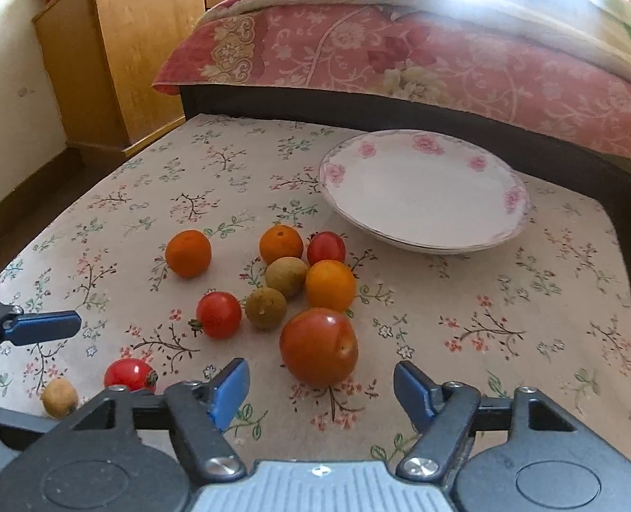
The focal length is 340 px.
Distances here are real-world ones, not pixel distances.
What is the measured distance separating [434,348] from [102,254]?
28.5 centimetres

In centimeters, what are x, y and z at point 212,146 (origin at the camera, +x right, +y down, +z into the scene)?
(-12.9, -13.9, 39.7)

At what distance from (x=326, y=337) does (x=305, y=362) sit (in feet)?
0.058

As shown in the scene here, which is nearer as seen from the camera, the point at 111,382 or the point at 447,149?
the point at 111,382

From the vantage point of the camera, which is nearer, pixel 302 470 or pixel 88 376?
pixel 302 470

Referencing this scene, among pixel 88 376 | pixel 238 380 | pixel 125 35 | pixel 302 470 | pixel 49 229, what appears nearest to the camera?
pixel 302 470

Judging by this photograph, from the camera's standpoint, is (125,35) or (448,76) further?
(125,35)

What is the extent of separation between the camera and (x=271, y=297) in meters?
0.200

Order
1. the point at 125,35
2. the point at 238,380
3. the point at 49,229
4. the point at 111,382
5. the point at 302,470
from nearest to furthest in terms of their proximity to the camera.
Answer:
the point at 302,470 < the point at 238,380 < the point at 111,382 < the point at 49,229 < the point at 125,35

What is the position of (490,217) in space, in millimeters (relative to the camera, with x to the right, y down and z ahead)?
(146, -35, 256)

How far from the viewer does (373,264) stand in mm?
243

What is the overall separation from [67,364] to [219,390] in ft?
0.604

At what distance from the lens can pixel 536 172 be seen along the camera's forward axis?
0.315m

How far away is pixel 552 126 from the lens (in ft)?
0.906

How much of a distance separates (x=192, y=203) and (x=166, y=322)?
138mm

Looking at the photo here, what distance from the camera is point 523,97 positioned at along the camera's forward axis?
28.1cm

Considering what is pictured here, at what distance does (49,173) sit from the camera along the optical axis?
888 mm

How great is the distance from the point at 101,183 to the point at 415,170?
1.209ft

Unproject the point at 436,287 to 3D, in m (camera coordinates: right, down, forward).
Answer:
(0.083, 0.021, 0.223)

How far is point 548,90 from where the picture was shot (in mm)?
262

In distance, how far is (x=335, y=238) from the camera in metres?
0.231

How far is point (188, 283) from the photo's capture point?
24.0cm

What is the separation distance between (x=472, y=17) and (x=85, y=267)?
46.2 cm
